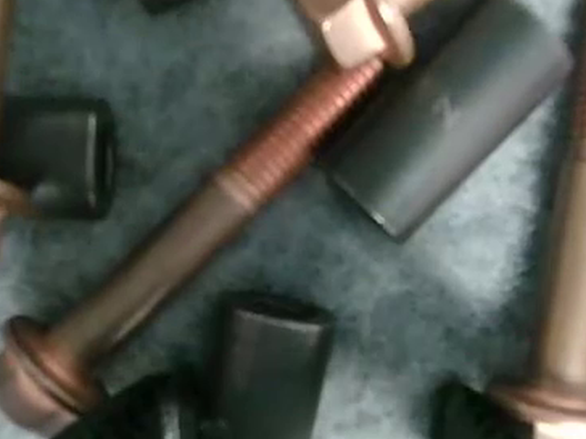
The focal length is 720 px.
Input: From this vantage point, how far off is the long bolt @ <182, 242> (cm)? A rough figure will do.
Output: 10 cm
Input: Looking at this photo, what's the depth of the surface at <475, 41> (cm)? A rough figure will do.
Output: 10 cm
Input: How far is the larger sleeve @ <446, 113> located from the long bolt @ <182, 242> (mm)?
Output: 40 mm
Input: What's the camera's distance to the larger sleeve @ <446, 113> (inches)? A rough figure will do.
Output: 4 in
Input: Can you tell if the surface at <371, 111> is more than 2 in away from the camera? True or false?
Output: True
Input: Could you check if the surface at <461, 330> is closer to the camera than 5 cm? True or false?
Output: False
